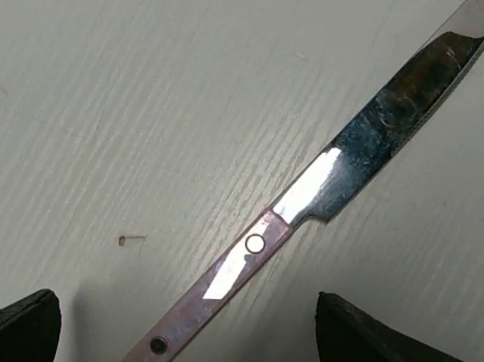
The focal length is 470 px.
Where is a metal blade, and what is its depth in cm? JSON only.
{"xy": [408, 100], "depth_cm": 14.5}
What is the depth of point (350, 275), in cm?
15.0
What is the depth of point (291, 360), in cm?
15.2
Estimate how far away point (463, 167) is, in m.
0.146
